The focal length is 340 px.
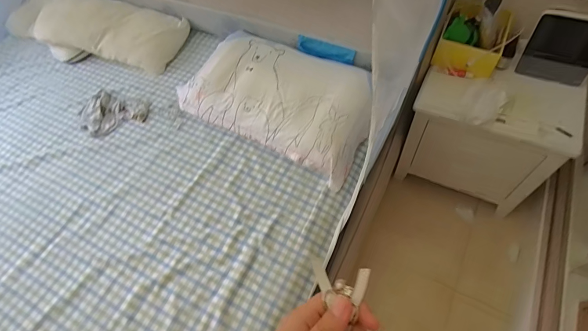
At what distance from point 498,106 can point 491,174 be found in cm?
48.9

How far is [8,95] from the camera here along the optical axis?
1255 mm

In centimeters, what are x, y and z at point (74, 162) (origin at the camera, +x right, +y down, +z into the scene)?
(-70.9, -1.1, 109.3)

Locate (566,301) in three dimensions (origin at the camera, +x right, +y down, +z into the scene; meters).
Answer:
(0.851, 0.424, 1.055)

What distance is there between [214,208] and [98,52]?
79.8 centimetres

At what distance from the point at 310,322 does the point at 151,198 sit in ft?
2.900

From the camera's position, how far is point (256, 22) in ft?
4.380

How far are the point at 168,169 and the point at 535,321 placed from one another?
1.233 m

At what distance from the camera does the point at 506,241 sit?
1248mm

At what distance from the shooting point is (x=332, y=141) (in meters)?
0.961

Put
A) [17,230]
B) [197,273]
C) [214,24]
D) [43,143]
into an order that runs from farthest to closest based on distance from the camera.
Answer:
[214,24] → [43,143] → [17,230] → [197,273]

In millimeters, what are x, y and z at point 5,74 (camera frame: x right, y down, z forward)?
(-1115, -352, 1305)

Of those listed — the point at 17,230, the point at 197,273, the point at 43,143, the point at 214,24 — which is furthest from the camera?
the point at 214,24

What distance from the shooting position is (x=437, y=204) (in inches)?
56.23

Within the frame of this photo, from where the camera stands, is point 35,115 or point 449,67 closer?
point 449,67

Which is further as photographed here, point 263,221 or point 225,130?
point 225,130

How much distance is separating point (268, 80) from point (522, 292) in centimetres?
109.1

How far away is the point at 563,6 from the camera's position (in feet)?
3.223

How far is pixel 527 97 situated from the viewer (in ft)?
3.392

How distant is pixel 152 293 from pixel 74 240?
0.957 ft

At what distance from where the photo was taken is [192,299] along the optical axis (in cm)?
85.6

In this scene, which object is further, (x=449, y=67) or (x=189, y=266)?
(x=449, y=67)

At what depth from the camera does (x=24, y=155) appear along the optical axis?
43.92 inches
